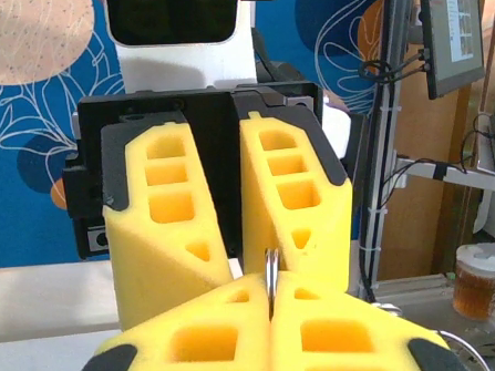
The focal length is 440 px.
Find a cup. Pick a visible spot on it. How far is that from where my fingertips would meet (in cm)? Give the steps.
Where the fingertips would meet: pixel (272, 295), depth ≈ 9.4 cm
Cup: pixel (482, 264), depth ≈ 81.9 cm
Ahead = object depth - fingertip depth = 81.9 - 9.4 = 72.5 cm
Right of the fingertips ≈ 41.0 cm
Down from the fingertips ≈ 21.3 cm
Distance = sqrt(ahead^2 + right^2 + down^2) = sqrt(72.5^2 + 41.0^2 + 21.3^2) = 86.0 cm
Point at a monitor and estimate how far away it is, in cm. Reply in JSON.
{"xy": [450, 14], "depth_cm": 69.1}
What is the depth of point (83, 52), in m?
0.69
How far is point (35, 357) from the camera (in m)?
0.72
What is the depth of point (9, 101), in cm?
68.2
